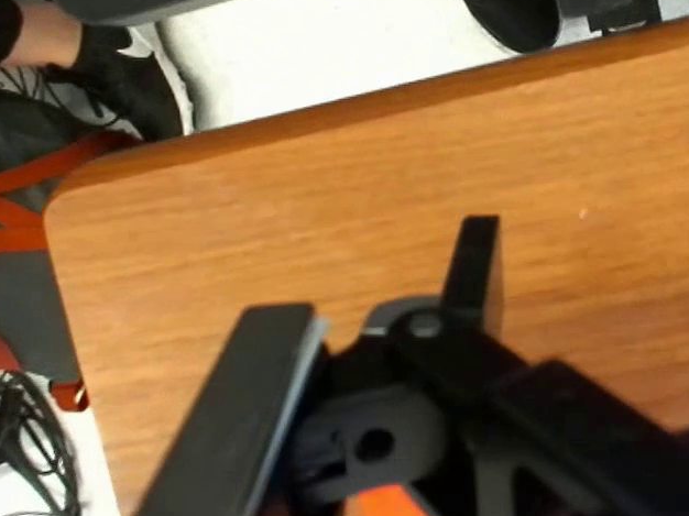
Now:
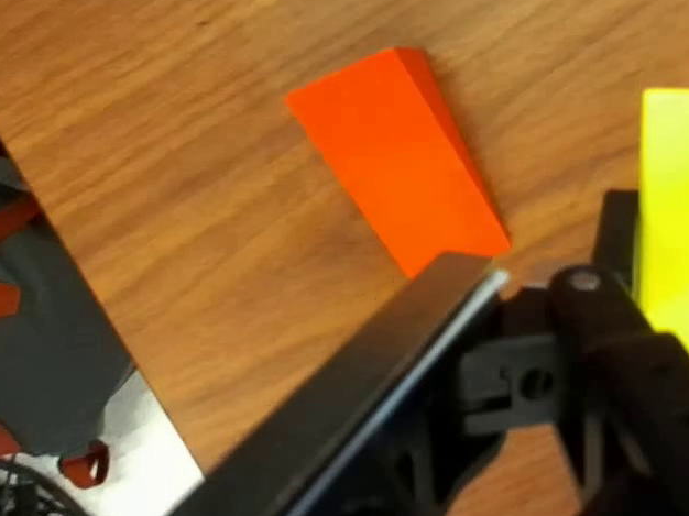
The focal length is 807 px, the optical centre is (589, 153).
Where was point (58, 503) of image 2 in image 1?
[39, 411]
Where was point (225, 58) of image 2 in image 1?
hidden
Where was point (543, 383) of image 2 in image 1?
on the gripper
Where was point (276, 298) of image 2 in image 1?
out of view
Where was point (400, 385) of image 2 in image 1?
on the gripper
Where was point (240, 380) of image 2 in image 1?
out of view
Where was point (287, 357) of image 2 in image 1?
out of view
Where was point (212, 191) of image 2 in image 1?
hidden
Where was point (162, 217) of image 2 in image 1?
hidden
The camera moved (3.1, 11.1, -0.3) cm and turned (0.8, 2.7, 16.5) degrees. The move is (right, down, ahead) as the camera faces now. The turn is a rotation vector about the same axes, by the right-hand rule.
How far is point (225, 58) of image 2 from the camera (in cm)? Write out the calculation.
In image 1: hidden, so can't triangulate
Depth ≈ 22.1 cm
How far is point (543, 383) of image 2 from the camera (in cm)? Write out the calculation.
In image 1: it moves with the camera, so can't triangulate
Depth ≈ 12.2 cm
